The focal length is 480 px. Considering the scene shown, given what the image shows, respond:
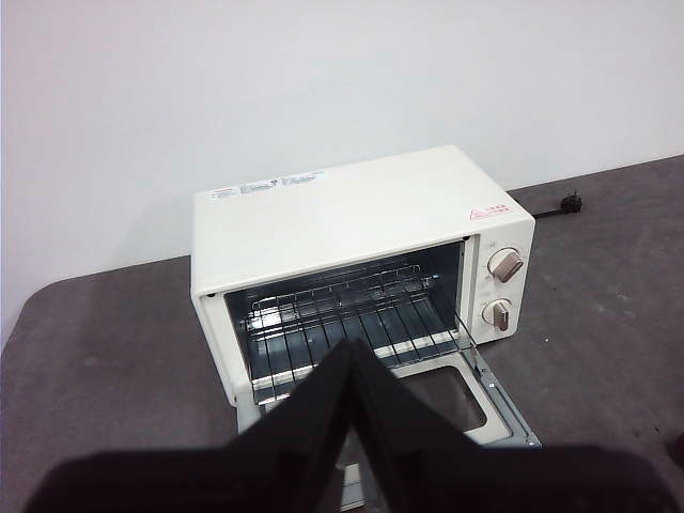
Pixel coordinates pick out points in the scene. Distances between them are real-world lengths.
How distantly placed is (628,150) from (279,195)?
762 millimetres

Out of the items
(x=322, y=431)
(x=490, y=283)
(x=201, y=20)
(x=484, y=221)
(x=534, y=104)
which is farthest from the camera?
(x=534, y=104)

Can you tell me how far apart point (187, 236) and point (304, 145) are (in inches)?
10.28

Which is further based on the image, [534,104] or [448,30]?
[534,104]

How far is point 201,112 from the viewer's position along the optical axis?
73.4 cm

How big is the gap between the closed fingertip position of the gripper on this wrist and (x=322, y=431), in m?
0.040

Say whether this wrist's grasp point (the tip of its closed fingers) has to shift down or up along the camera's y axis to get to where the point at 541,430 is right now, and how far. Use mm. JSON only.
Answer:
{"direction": "down", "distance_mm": 162}

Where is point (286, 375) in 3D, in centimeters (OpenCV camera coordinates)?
(-7.5, 13.9, 57.0)

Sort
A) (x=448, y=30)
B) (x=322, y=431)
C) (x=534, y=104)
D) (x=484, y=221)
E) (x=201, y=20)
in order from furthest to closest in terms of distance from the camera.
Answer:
(x=534, y=104), (x=448, y=30), (x=201, y=20), (x=484, y=221), (x=322, y=431)

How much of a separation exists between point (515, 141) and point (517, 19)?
8.36 inches

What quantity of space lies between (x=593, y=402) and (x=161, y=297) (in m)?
0.628

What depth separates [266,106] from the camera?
752 mm

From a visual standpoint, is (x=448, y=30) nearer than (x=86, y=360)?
No

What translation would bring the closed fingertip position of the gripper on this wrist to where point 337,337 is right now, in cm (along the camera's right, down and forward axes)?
(-1.8, 7.4, 50.3)

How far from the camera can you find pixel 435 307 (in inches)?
25.88

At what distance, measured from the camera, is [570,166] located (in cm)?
96.2

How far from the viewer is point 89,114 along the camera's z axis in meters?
0.699

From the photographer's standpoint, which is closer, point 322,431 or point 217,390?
point 322,431

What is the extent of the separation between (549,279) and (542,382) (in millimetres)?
200

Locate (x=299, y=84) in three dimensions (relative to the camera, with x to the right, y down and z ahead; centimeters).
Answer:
(-7.8, -26.5, 74.6)

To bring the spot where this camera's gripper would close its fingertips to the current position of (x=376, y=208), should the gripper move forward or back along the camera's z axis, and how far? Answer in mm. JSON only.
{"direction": "forward", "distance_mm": 422}

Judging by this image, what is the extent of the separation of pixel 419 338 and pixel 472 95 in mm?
455

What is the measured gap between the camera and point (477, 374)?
0.562 metres

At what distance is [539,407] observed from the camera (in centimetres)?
56.3

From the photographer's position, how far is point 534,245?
80.7 centimetres

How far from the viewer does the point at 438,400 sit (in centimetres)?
56.6

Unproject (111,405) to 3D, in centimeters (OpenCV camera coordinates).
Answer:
(-30.1, 18.7, 61.5)
